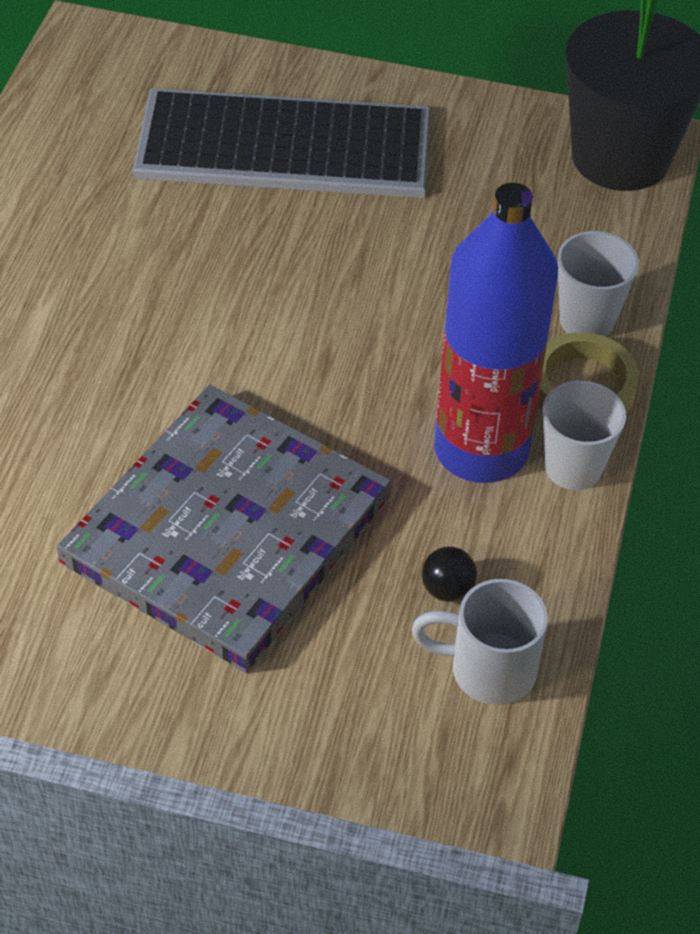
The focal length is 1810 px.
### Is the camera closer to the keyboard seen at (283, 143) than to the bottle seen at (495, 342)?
No.

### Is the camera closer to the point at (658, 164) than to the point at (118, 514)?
No.

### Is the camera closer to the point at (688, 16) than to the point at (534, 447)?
No.

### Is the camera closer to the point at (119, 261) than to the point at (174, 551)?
No.

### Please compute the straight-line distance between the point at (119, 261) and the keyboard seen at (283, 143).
0.7 ft.

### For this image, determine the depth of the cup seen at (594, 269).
5.7 ft.

